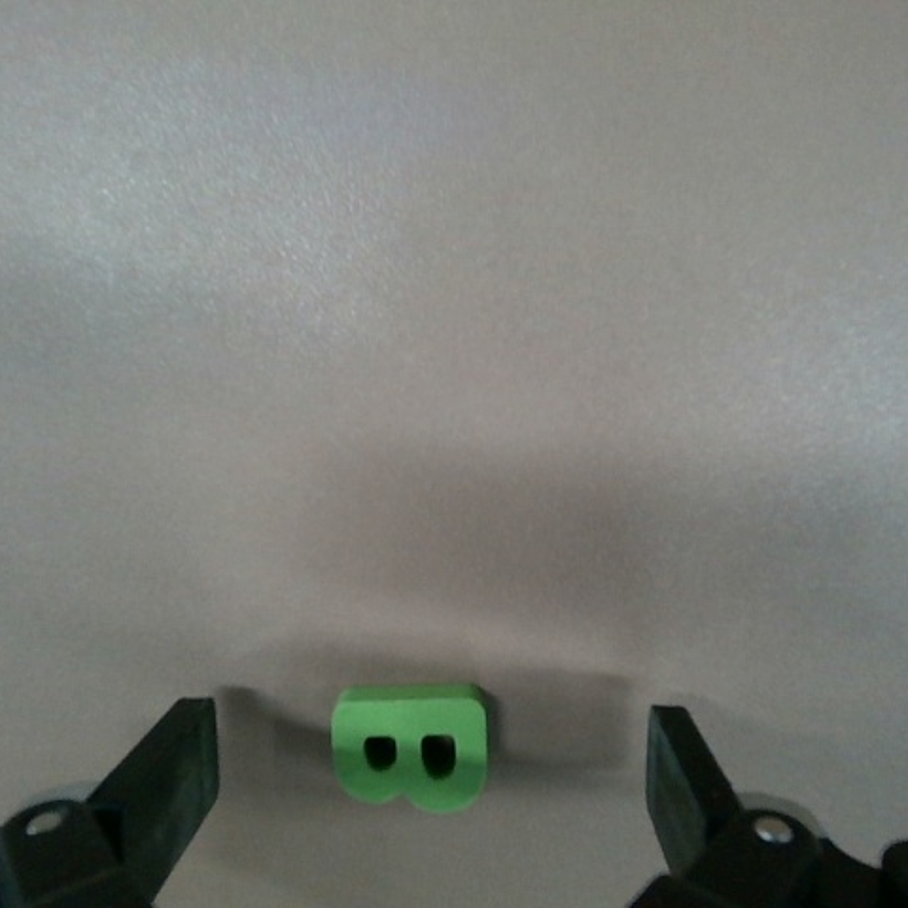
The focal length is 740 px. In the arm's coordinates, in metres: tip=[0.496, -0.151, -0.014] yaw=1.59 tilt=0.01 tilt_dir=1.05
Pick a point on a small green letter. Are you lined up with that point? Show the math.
Small green letter: at (417, 742)
Spot straight below the gripper: (432, 739)
Error right in the image ≈ -0.002 m
Error up in the image ≈ 0.008 m
Image right, in the arm's axes = (cos(yaw), sin(yaw)) = (cos(1.59), sin(1.59)) = (-0.019, 1.000)
Image up, in the arm's axes = (-sin(yaw), cos(yaw)) = (-1.000, -0.019)
Move = error right * image right + error up * image up = -0.002 * (-0.019, 1.000) + 0.008 * (-1.000, -0.019) = (-0.008, -0.002) m
New position = tip + move = (0.496, -0.151) + (-0.008, -0.002) = (0.488, -0.153) m
Distance to move = sqrt((-0.008)^2 + (-0.002)^2) = 0.008 m
Lined up (within 0.02 m)? 0.008 < 0.02, so yes
